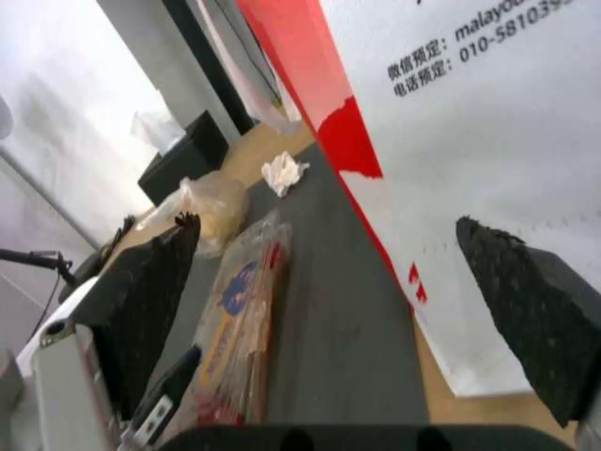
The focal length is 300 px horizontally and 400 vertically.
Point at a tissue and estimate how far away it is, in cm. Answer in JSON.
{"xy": [283, 172], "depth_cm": 48.8}
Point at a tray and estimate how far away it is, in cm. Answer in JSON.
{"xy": [350, 326], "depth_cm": 27.4}
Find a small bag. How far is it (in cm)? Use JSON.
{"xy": [213, 210], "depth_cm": 45.4}
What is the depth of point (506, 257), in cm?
9.7
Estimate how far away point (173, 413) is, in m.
0.255
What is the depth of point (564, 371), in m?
0.078
